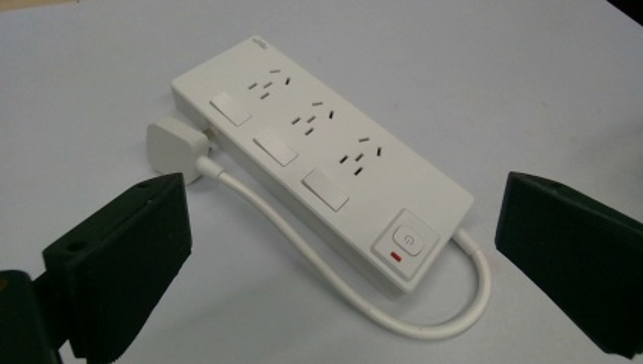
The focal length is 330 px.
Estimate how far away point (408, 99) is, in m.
0.288
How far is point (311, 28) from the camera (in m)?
0.317
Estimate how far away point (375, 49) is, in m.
0.314
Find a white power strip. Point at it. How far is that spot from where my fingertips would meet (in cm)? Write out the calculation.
Where the fingertips would meet: pixel (349, 204), depth ≈ 11.4 cm
White power strip: pixel (376, 200), depth ≈ 20.6 cm
Forward = object depth - fingertip depth = 20.6 - 11.4 = 9.2 cm
Right of the fingertips ≈ 2.5 cm
Down from the fingertips ≈ 0.4 cm
Total distance = √(forward² + right² + down²) = √(9.2² + 2.5² + 0.4²) = 9.5 cm
